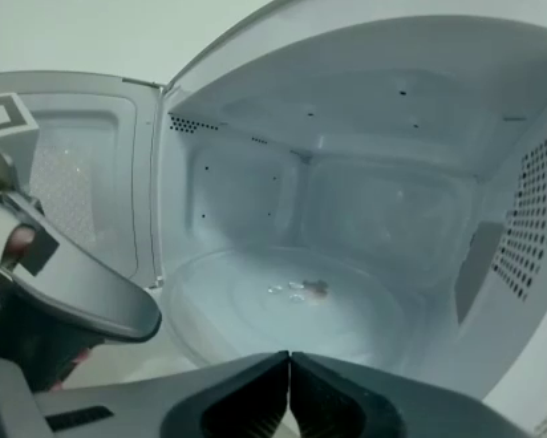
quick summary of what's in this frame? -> A wrist or gripper camera looks into an open white microwave with a clear turntable that has a small brownish-pink spot on it, with dark gripper jaws at the bottom and a grey and black device on the left.
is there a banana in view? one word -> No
What distance is pixel (x=173, y=360) from the camera at (centimeters)? -> 14.7
Is pixel (x=166, y=109) less than 50 centimeters away from where the picture was taken? (Y/N) -> Y
Is the plate at (x=291, y=299) set back farther from the camera than pixel (x=240, y=239)? (Y/N) -> N
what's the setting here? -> The inside of an open white microwave.
